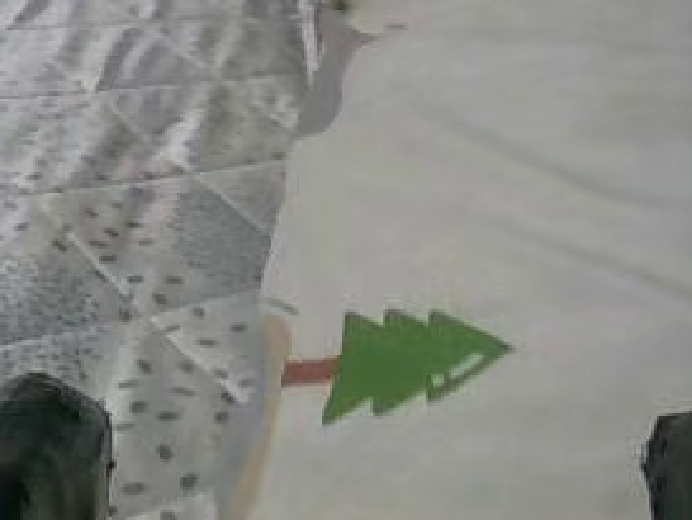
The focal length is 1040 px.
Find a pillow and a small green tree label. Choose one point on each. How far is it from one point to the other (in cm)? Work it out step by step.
Pillow: pixel (647, 166), depth: about 28.9 cm
Small green tree label: pixel (394, 358), depth: about 26.6 cm
Difference in the image plane: about 9.1 cm
Depth difference = 28.9 - 26.6 = 2.3 cm
Straight-line distance = sqrt(difference in the image plane^2 + depth difference^2) = sqrt(9.1^2 + 2.3^2) = 9.4 cm
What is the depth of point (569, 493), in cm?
22.5
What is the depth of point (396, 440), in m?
0.247
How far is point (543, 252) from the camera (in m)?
0.274
